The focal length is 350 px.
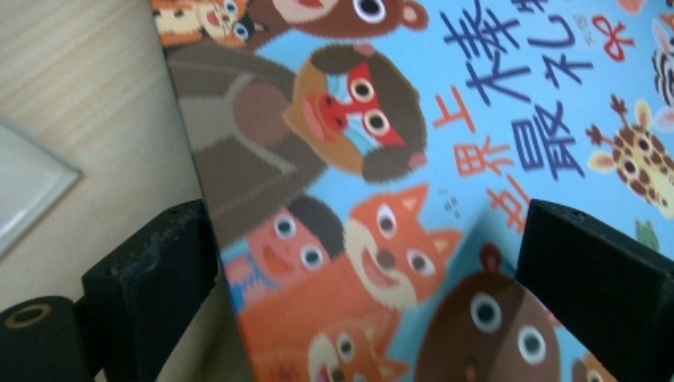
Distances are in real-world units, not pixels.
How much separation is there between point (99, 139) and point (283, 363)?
0.093m

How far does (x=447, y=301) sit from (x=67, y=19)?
0.497 feet

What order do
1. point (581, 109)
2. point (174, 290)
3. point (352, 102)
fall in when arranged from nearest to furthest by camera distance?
point (174, 290) → point (352, 102) → point (581, 109)

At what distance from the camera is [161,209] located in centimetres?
11.1

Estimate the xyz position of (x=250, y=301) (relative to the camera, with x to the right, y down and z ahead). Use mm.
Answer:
(-18, 24, 73)

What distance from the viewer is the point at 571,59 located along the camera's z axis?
0.122 meters

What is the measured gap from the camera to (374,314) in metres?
0.079

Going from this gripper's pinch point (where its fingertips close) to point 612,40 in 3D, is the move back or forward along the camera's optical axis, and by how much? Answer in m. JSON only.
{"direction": "forward", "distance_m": 0.022}

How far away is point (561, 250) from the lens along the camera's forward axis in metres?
0.076

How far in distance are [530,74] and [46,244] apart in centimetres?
15.7

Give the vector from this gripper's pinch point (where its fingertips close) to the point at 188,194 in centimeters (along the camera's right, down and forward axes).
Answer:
(-5.9, -0.6, 0.1)

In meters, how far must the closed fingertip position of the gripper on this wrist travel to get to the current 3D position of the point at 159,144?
0.073

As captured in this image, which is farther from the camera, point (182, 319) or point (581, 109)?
point (581, 109)

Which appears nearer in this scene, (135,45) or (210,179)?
(210,179)

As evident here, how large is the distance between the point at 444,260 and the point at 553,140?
0.055 m

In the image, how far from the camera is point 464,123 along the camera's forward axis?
9.8cm

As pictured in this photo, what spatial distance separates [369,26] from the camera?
9.8cm

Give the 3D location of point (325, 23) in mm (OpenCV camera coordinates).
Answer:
(-3, -46, 95)

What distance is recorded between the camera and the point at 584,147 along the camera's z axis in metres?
0.109

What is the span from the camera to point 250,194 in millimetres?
79

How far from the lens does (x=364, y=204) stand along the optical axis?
0.278 feet

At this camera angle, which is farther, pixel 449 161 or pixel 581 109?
pixel 581 109

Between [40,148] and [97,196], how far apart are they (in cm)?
2.2

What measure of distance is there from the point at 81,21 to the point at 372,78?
106mm

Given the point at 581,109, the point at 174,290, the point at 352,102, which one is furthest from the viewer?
the point at 581,109

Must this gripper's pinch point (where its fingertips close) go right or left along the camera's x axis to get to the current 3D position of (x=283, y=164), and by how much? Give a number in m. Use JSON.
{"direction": "left", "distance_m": 0.022}

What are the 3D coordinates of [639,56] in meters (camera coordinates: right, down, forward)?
(0.123, -0.054, 0.139)
